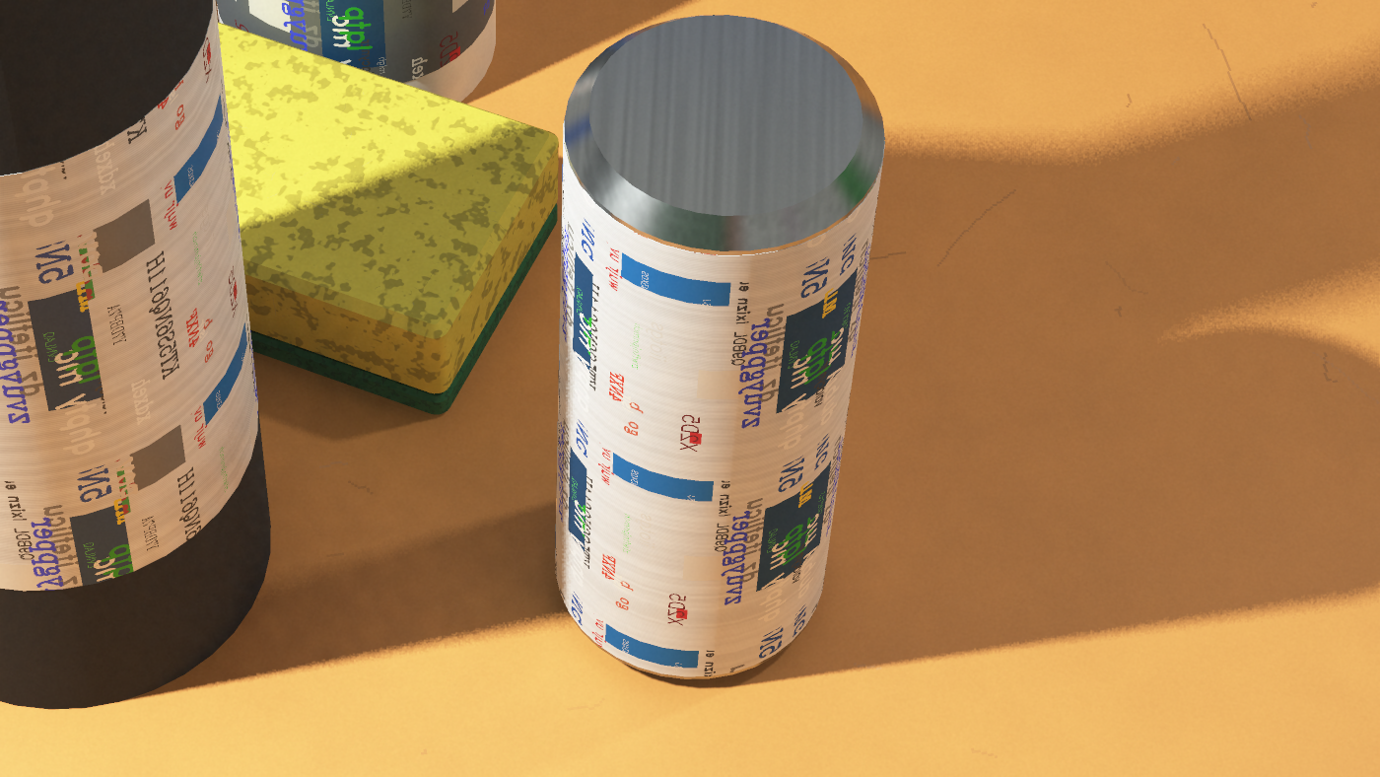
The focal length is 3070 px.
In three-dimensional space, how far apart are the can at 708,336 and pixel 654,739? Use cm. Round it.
Approximately 11cm

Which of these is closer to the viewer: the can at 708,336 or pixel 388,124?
The can at 708,336

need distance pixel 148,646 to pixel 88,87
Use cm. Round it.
Approximately 15cm

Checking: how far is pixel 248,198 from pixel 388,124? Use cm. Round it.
Approximately 3cm

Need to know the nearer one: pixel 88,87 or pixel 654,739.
Pixel 88,87

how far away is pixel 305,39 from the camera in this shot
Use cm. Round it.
Approximately 65cm

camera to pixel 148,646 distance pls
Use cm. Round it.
Approximately 57cm

